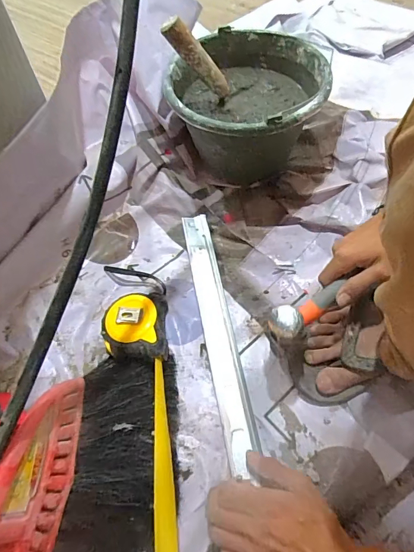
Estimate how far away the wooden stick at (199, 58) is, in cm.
57.9
